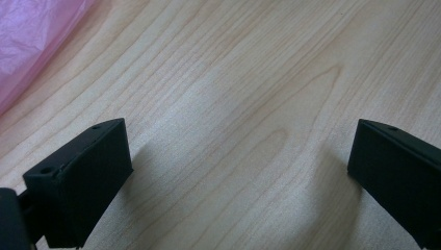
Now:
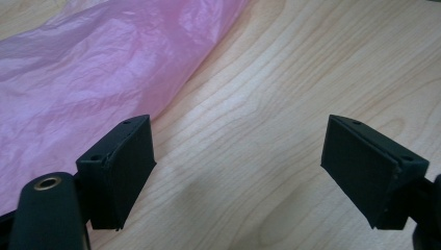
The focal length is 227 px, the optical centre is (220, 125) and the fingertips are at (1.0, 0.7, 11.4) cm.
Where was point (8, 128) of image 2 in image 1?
out of view
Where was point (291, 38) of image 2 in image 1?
[160, 33]
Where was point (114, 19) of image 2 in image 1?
out of view
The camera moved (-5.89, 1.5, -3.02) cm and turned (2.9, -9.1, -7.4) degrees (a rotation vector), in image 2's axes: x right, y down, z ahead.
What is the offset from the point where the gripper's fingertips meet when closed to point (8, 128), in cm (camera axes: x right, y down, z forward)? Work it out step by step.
Same point in image 1: out of view, so can't triangulate
Depth by eye ≈ 14.0 cm
Right of the camera = (x - centre x) * depth / focal length = (8 - 220) * 14.0 / 227 = -13.1 cm
Down from the camera = (y - centre y) * depth / focal length = (128 - 125) * 14.0 / 227 = 0.2 cm
Offset = (right, down, depth) - fingertips = (-13.1, 0.2, 14.0) - (1.0, 0.7, 11.4) = (-14.1, -0.5, 2.6) cm
If I closed now, would that point be between the fingertips? no
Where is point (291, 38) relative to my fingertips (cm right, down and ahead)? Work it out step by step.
Same point in image 1: (160, 33)
Lens distortion: small
With the camera's turn undone = (160, 33) rotated by (-2.9, 9.1, 7.4) degrees = (209, 44)
Parallax in x = 209 - 291 = -82 px
Pixels from centre = 209 - 220 = -11 px
Depth = (focal length * move right - pixels from centre * move ahead) / parallax = (227 * (-5.89) - (-11) * (-3.02)) / (-82) = (-1337.03 - 33.22) / (-82) = -1370.25 / (-82) = 16.7 cm
Right of the camera = (x - centre x) * depth / focal length = (291 - 220) * 16.7 / 227 = 5.2 cm
Down from the camera = (y - centre y) * depth / focal length = (38 - 125) * 16.7 / 227 = -6.4 cm
Offset = (right, down, depth) - fingertips = (5.2, -6.4, 16.7) - (1.0, 0.7, 11.4) = (4.2, -7.1, 5.3) cm
If I closed now, would that point be between the fingertips? no
